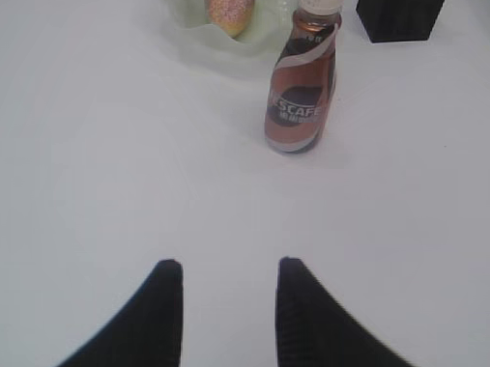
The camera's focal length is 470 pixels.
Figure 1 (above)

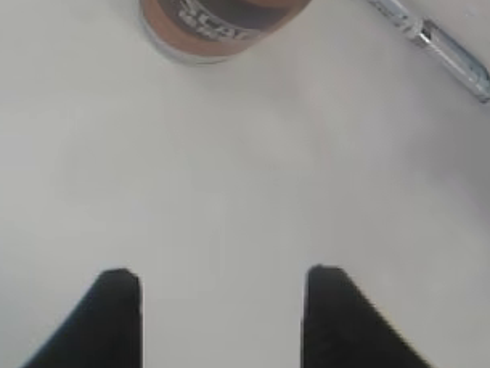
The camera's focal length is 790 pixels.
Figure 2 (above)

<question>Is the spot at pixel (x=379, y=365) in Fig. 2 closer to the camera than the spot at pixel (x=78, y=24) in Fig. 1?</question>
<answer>yes</answer>
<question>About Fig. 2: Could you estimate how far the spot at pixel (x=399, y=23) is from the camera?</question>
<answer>386 mm</answer>
